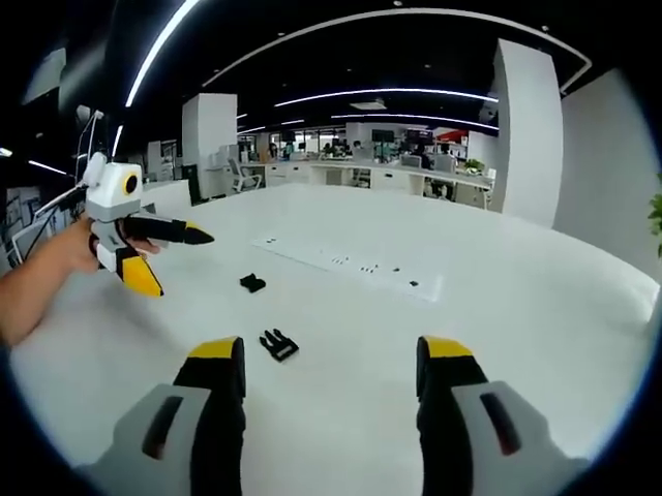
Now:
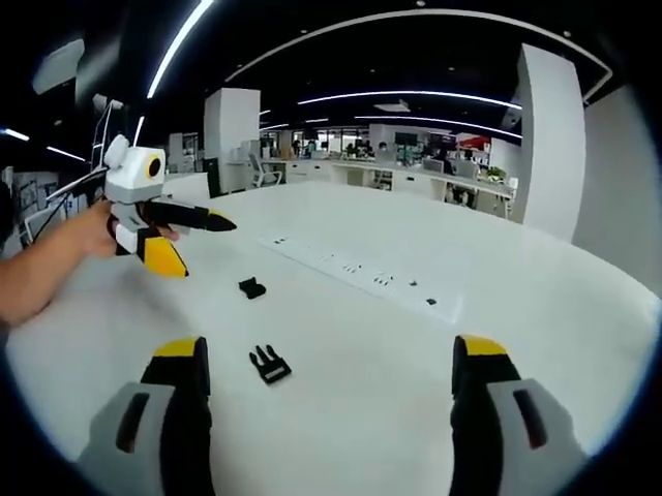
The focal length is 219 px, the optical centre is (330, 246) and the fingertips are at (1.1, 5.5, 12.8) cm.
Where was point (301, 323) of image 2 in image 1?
[302, 309]
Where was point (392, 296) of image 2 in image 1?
[379, 282]
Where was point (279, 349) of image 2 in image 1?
[285, 332]
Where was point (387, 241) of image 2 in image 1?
[370, 235]
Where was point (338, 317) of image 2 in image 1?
[334, 302]
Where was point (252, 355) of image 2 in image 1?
[262, 339]
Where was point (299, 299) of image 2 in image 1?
[297, 289]
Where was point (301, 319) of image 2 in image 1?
[301, 306]
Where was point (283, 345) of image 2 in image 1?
[289, 328]
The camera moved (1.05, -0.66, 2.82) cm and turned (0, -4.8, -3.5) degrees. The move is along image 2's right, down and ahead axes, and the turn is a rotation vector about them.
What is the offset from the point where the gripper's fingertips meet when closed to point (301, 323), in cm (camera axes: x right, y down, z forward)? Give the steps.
Match in image 1: (302, 309)
Lens distortion: too large to triangulate
Estimated depth ~ 17.8 cm
Right of the camera ~ -2.4 cm
Down from the camera ~ 6.6 cm
From the fingertips = (right, down, depth) - fingertips = (-2.4, 6.6, 17.8) - (1.1, 5.5, 12.8) = (-3.5, 1.1, 5.0) cm
Between the fingers? no
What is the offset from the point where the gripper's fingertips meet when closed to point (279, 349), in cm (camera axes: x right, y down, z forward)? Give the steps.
Match in image 1: (285, 332)
Lens distortion: too large to triangulate
Estimated depth ~ 15.1 cm
Right of the camera ~ -3.9 cm
Down from the camera ~ 7.9 cm
From the fingertips = (right, down, depth) - fingertips = (-3.9, 7.9, 15.1) - (1.1, 5.5, 12.8) = (-5.0, 2.4, 2.3) cm
Between the fingers? no
